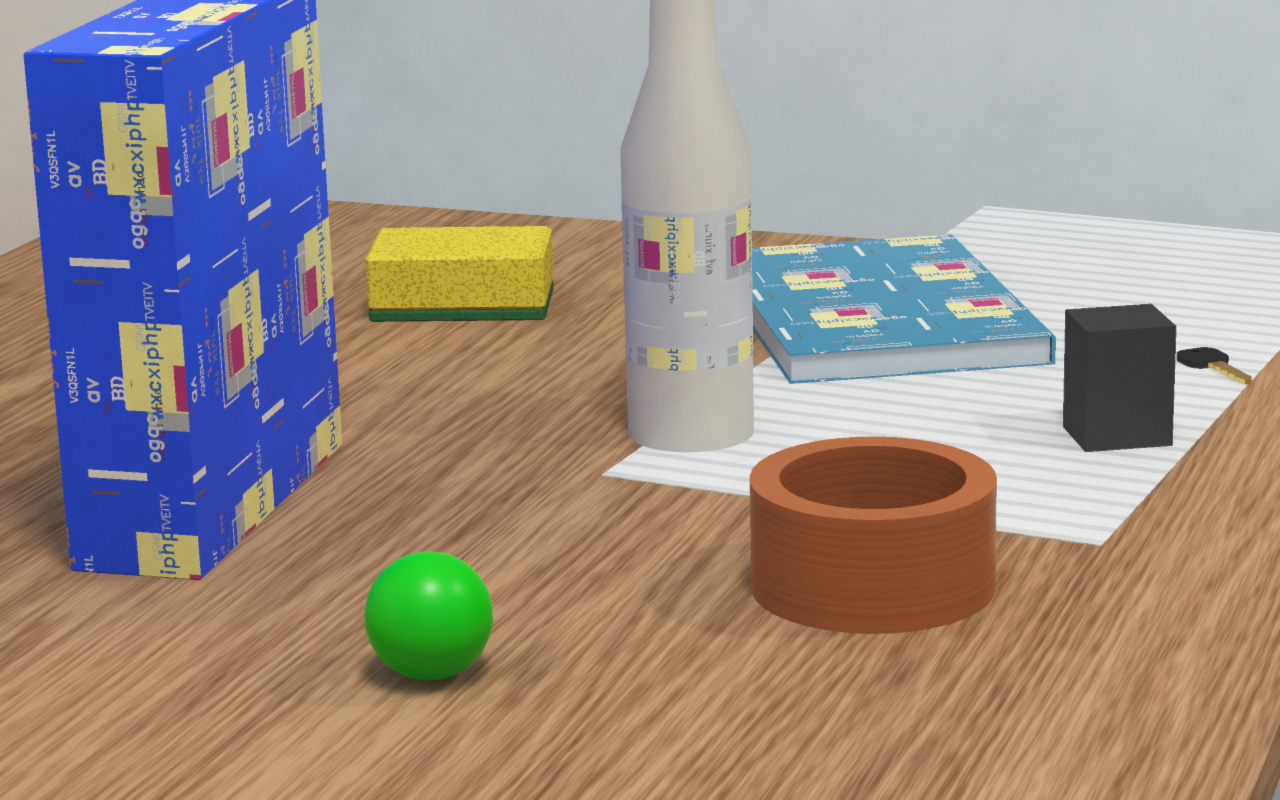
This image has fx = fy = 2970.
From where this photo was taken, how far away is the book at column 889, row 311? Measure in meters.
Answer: I'd say 1.54 m.
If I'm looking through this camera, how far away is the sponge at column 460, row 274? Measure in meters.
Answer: Roughly 1.59 m.
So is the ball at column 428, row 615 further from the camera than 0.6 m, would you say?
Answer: Yes
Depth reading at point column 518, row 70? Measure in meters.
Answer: About 2.05 m.
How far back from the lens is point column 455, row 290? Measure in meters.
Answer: 1.59 m.
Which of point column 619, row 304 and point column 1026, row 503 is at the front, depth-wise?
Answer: Going with point column 1026, row 503.
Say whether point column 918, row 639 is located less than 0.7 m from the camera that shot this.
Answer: No
